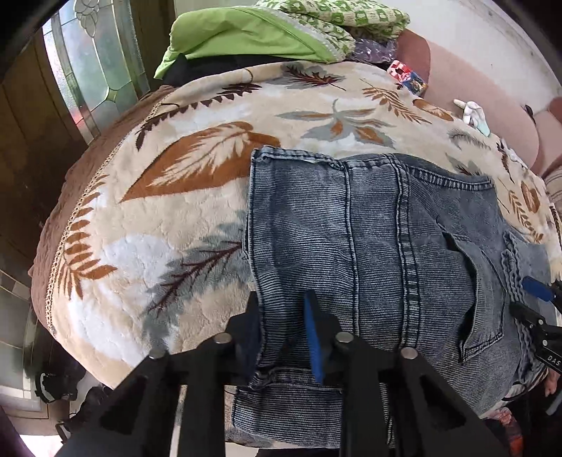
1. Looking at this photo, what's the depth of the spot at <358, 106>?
28.5 centimetres.
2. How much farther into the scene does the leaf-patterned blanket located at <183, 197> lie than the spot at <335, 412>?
8.4 centimetres.
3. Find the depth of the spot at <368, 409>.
4.3 centimetres.
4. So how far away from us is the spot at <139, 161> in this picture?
19.6 centimetres.
